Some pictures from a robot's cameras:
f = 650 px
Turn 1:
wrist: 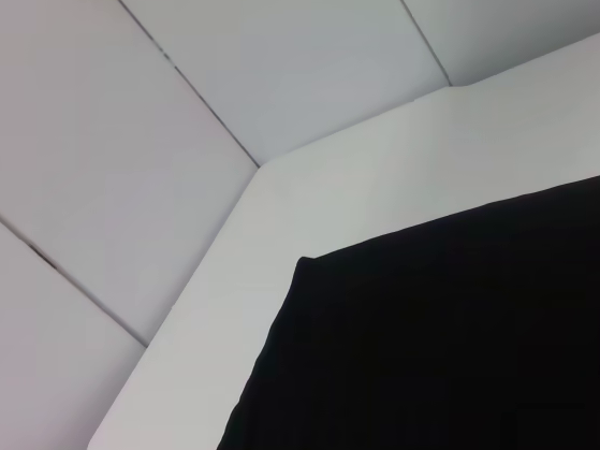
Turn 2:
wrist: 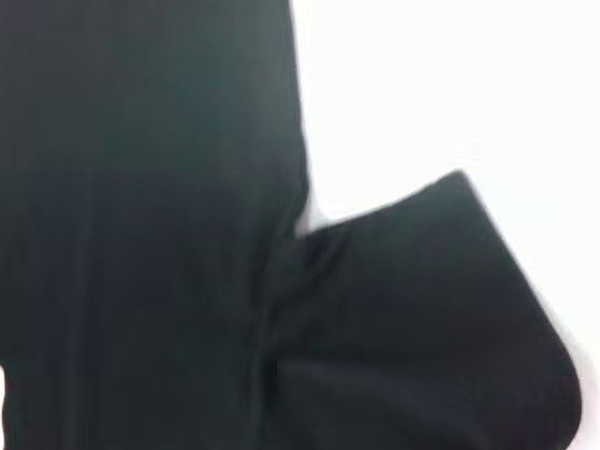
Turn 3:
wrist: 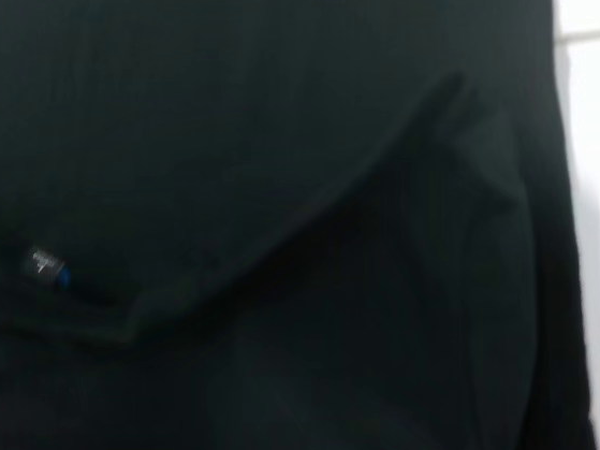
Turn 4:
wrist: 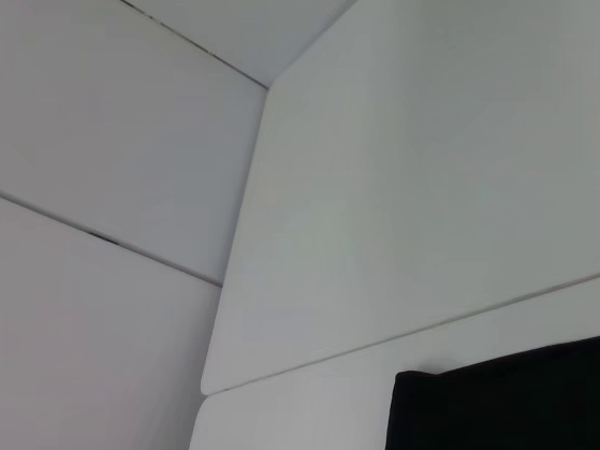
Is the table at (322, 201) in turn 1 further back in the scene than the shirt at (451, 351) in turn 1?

Yes.

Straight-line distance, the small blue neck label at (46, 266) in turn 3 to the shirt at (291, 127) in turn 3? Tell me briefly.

Just about 5.5 inches.

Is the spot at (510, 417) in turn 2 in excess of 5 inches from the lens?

Yes.

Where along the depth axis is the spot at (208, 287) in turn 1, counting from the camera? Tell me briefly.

Around 36.9 inches.

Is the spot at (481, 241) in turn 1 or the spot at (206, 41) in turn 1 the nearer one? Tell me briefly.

Should be the spot at (481, 241) in turn 1.

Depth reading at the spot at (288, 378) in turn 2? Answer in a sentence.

The camera is 11.2 inches from the spot at (288, 378) in turn 2.

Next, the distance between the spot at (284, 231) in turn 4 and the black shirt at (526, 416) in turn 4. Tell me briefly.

19.3 inches or so.

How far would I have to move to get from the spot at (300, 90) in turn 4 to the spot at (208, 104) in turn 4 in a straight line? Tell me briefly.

Looks like 6.3 inches.

